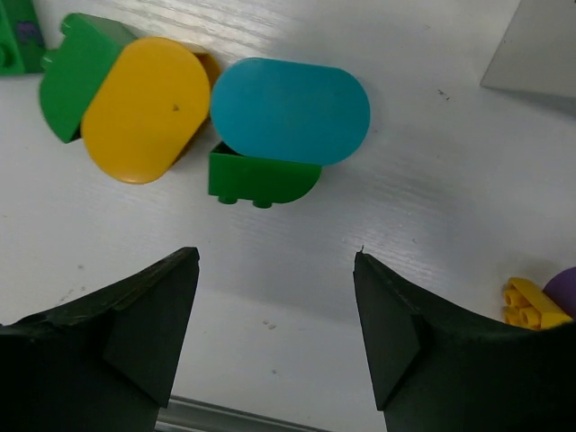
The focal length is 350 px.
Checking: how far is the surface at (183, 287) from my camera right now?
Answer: About 0.13 metres from the camera.
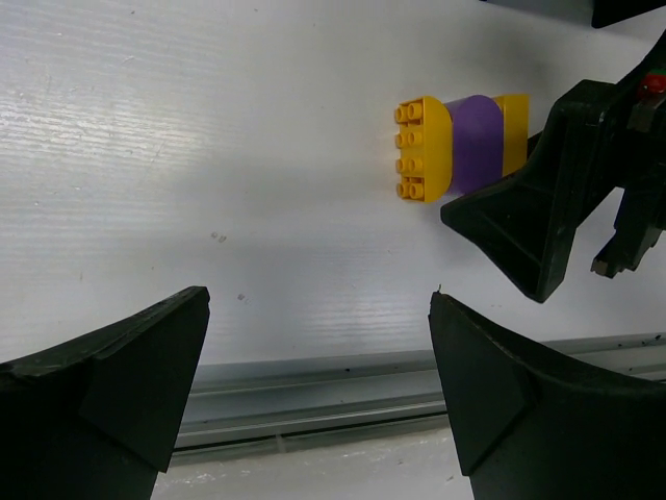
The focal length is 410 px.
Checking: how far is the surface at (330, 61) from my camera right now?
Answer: About 0.25 metres from the camera.
